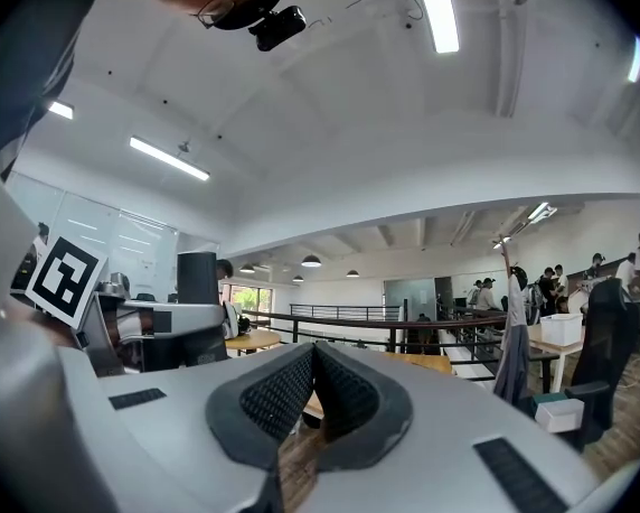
How far does the spot at pixel (419, 120) lie from the point of view of this shot? Report lengths in feet. No need to be exact.
6ft
How far does the spot at pixel (214, 230) lie from the point of view of this shot? Report lengths in feet. No need to be exact.
11ft
How far does the spot at pixel (365, 177) lie from the point of view of this shot? Report lengths in feet. No need to be exact.
7ft
How far does the spot at pixel (395, 170) lie from the point of view of this shot? Report lengths in feet. No need to be exact.
6ft
How far does the spot at pixel (445, 160) lie from the point of view of this shot? Report lengths in feet. No need to be exact.
5ft
